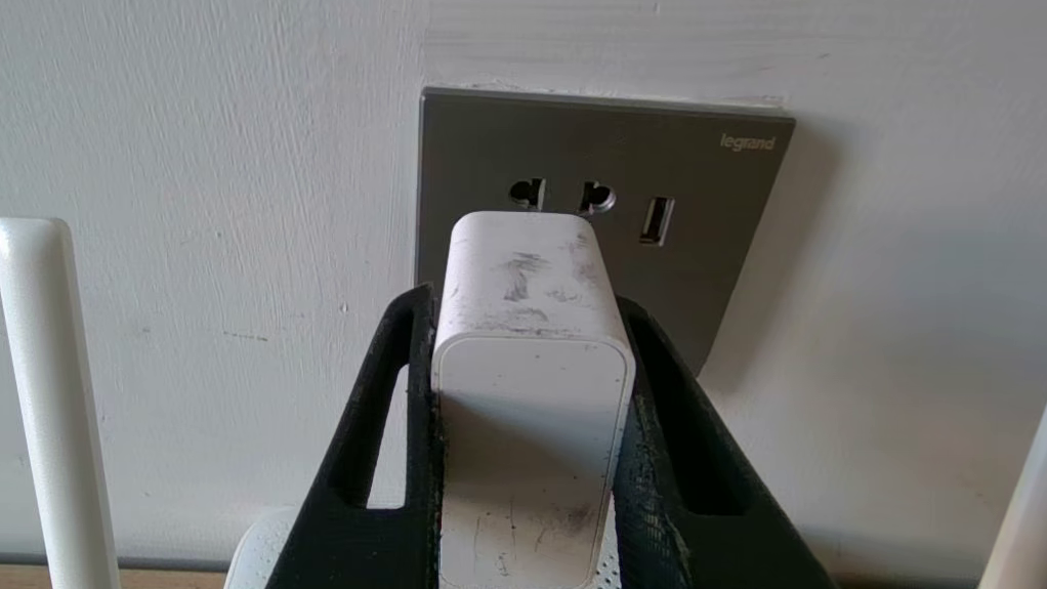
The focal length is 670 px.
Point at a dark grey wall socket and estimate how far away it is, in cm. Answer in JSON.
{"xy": [603, 207], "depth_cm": 16.9}
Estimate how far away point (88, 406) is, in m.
0.15
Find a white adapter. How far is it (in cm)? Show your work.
Location: (533, 391)
Edges: (440, 409), (628, 409)
Size in the image = 628 - 440 = 188 px
Actual size ≈ 2.8 cm
Depth = focal length × actual size / size in the image = 670 × 2.8 / 188 = 10.0 cm
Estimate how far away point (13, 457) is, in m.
0.24
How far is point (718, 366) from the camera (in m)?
0.21
